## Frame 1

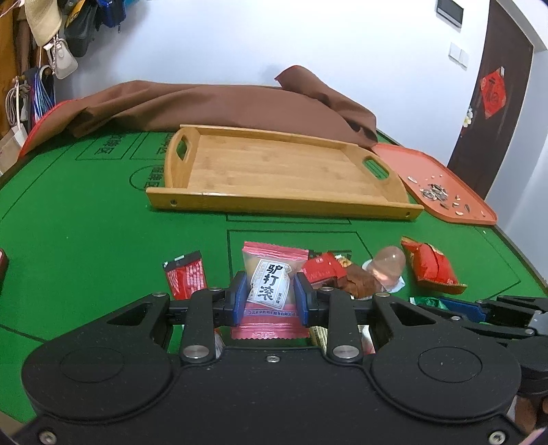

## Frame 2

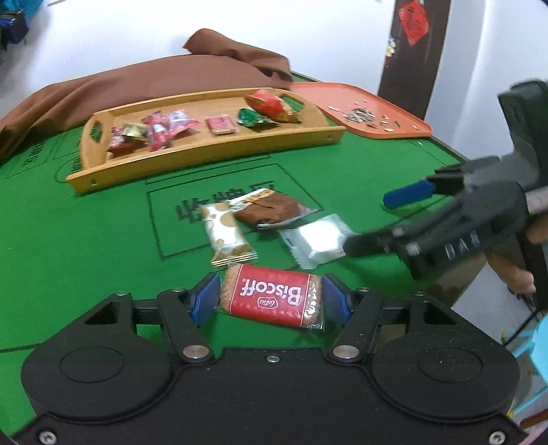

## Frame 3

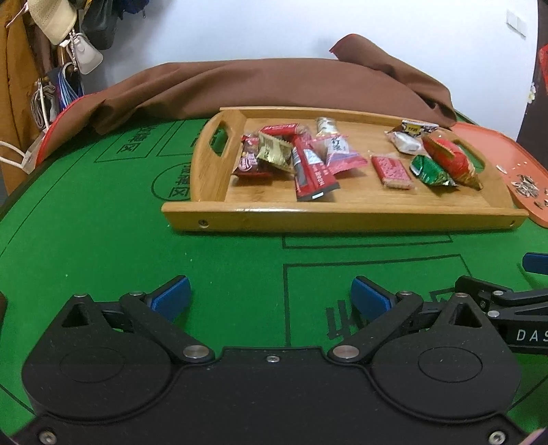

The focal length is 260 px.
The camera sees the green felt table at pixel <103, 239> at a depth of 0.19 m.
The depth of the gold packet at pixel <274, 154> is 0.24 m.
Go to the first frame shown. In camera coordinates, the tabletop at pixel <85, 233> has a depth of 0.22 m.
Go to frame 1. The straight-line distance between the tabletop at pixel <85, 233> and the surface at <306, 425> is 0.28 m.
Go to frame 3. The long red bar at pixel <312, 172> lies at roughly 0.23 m from the camera.
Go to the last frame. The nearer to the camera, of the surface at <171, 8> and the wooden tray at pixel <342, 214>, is the wooden tray at pixel <342, 214>.
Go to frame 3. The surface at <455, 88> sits 0.80 m from the camera.
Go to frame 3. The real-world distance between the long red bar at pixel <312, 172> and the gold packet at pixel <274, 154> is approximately 0.04 m.
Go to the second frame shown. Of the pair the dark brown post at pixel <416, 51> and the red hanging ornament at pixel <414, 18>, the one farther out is the dark brown post.
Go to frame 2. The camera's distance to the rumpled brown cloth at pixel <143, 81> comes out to 0.44 m.
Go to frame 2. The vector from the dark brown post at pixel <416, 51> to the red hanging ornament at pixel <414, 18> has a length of 0.30 m.
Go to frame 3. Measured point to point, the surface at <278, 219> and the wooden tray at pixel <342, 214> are 0.05 m apart.
